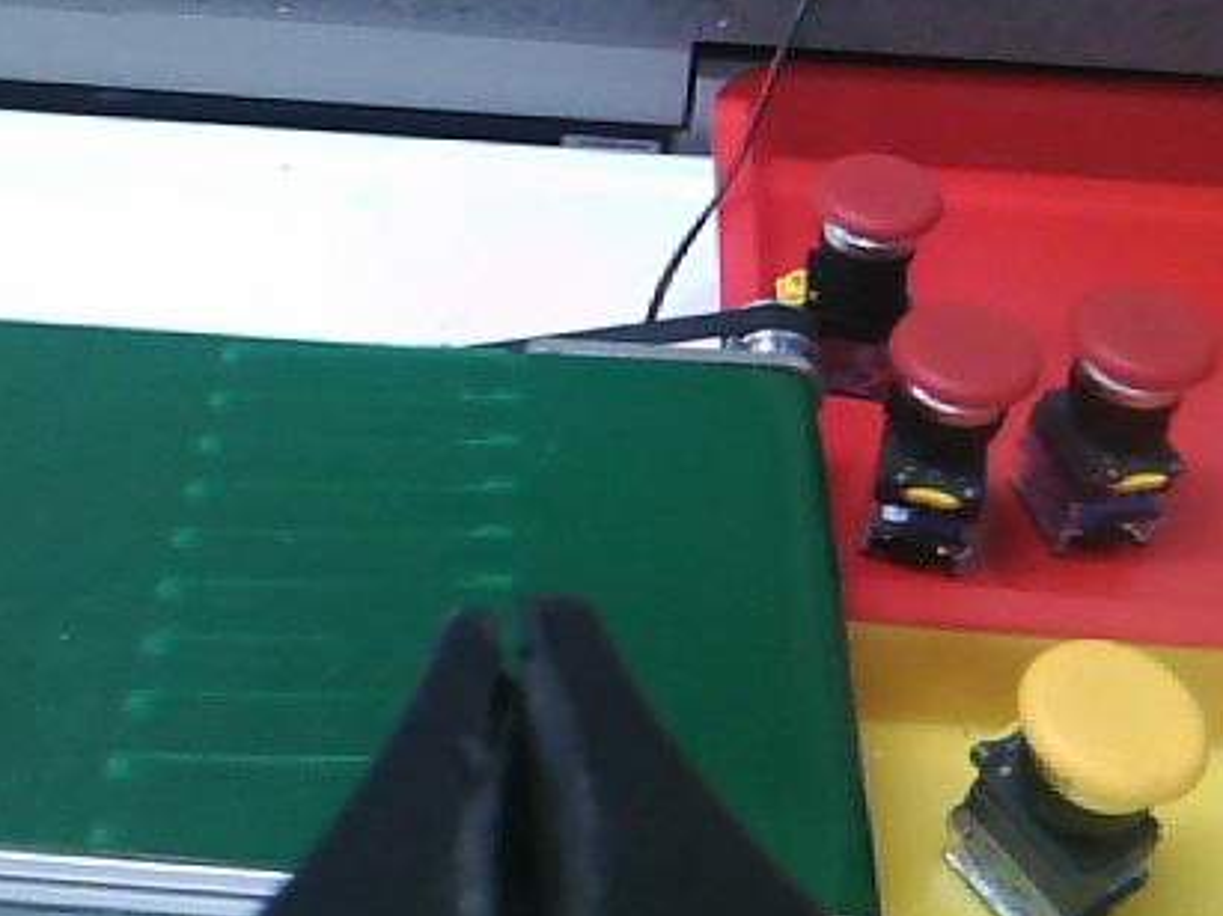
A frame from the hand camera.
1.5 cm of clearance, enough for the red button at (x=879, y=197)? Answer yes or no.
no
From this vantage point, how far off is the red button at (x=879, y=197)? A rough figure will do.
Looks like 17 in.
